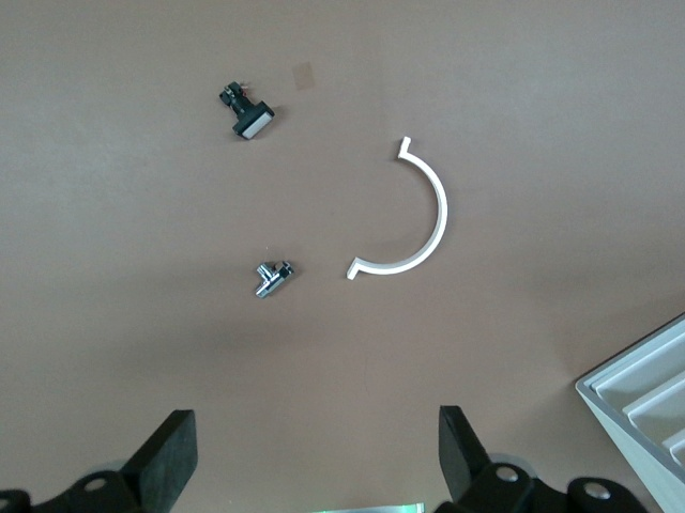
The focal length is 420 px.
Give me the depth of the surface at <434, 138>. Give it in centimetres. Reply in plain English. Looks like 52.7cm.
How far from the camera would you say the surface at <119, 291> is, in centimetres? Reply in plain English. Approximately 57.6cm.
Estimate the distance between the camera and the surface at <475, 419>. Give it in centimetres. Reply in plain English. Roughly 60.6cm.
